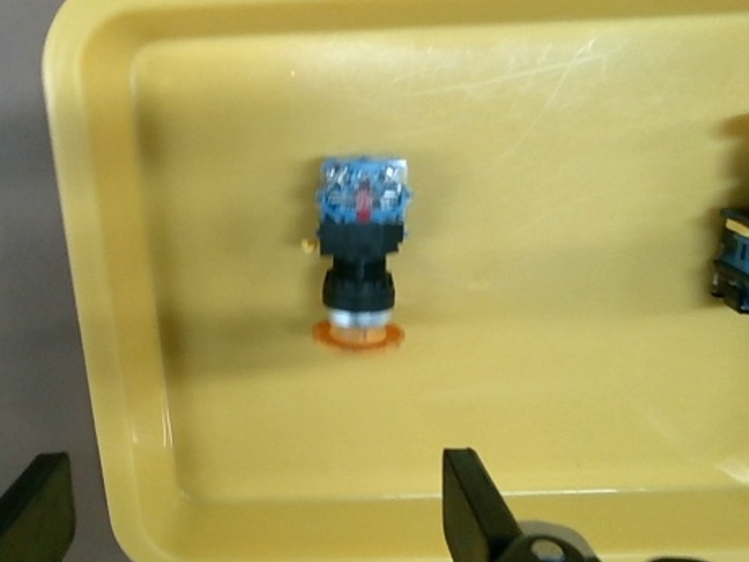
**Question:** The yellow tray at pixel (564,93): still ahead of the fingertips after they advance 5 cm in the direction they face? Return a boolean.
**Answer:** true

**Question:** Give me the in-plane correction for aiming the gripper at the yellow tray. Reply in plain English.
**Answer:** For a straight-on approach to the yellow tray, shift the end effector 11.8 cm right and 10.5 cm up.

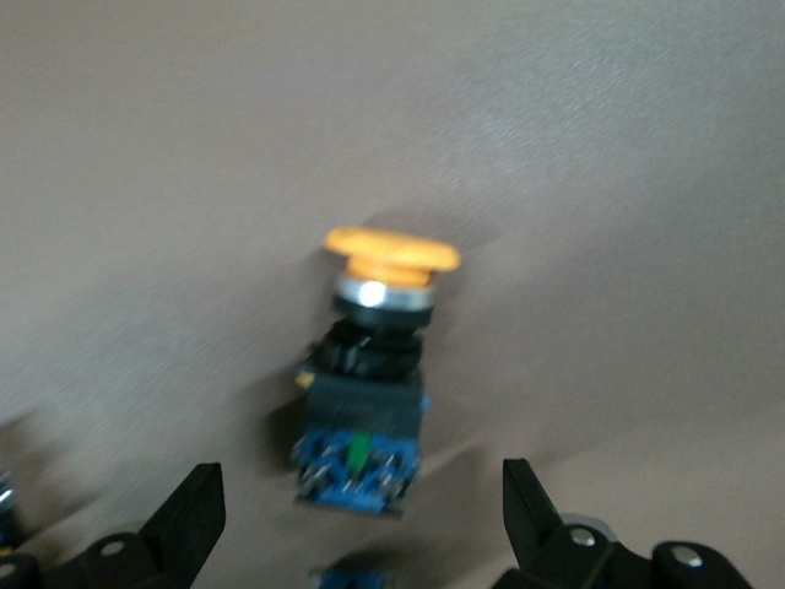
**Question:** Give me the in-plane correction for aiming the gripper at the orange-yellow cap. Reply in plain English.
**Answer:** For a straight-on approach to the orange-yellow cap, shift the end effector 1.2 cm right and 7.3 cm up.

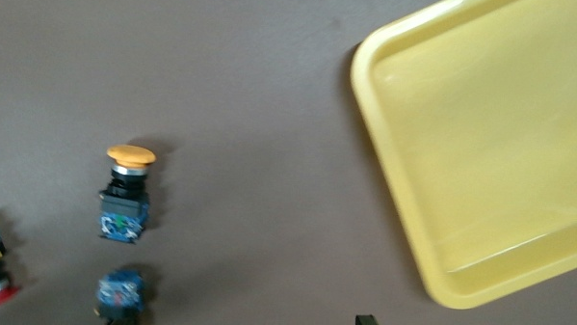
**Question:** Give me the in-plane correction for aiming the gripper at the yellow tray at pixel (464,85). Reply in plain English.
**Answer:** For a straight-on approach to the yellow tray, shift the end effector 18.4 cm right and 13.0 cm up.

